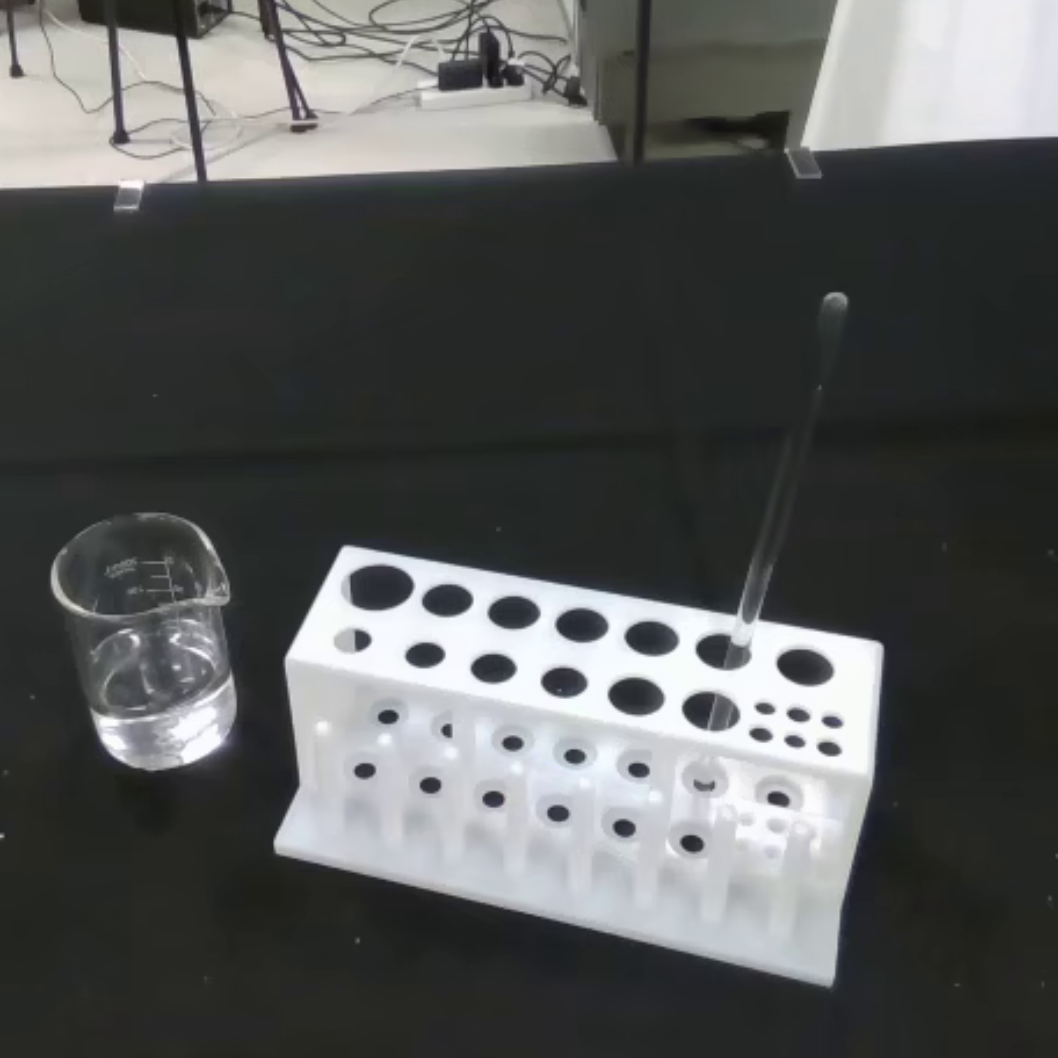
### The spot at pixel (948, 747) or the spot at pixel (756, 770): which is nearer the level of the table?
The spot at pixel (948, 747).

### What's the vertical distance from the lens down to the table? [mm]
About 501 mm.

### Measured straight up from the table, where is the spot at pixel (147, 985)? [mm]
About 0 mm.

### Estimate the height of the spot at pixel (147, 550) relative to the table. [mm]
About 80 mm.

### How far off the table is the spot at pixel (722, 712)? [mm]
About 75 mm.

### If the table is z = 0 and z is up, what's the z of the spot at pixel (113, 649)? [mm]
About 76 mm.

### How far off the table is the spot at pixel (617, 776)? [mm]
About 60 mm.

